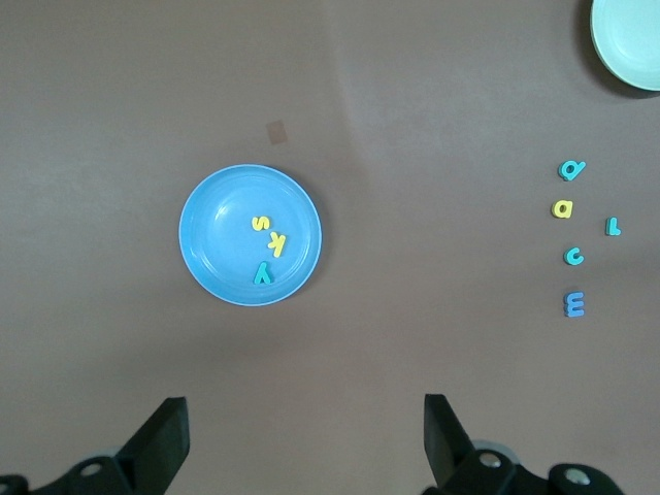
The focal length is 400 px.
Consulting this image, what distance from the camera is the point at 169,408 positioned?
139 mm

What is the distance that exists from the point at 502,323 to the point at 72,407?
678mm

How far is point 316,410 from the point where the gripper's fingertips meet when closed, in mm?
493

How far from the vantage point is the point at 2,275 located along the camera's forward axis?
589mm

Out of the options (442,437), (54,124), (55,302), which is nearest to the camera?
(442,437)

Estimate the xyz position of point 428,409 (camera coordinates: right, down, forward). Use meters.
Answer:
(0.033, 0.056, 0.140)

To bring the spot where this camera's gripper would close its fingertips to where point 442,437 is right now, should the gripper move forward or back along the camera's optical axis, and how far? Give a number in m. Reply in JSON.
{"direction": "back", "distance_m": 0.044}

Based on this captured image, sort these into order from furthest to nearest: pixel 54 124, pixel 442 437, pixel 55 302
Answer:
pixel 55 302
pixel 54 124
pixel 442 437

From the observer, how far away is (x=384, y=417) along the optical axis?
2.039 ft

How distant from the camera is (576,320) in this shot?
59.6 cm

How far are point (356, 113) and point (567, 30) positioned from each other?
0.999 feet

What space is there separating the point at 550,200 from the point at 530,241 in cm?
6.4

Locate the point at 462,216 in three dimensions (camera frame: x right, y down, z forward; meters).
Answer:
(0.185, -0.052, 0.573)

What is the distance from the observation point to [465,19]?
0.53 metres

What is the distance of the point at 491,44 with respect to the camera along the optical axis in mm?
537

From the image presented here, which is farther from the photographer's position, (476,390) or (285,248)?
(476,390)

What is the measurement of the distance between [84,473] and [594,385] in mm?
708

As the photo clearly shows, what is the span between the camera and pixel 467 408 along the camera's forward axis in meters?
0.62

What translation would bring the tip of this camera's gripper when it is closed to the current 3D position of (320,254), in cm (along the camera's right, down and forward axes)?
(-0.9, -5.9, 41.8)

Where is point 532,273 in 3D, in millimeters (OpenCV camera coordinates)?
(293, 32, 585)

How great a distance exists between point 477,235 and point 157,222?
1.523 ft

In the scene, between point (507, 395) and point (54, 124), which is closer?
point (54, 124)

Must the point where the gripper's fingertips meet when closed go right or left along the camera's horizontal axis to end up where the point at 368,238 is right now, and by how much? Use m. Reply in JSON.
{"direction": "right", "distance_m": 0.061}

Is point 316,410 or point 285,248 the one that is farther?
point 316,410

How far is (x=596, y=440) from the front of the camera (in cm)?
62.6

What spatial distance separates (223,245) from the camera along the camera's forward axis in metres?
0.57

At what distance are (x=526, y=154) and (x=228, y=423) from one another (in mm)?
600
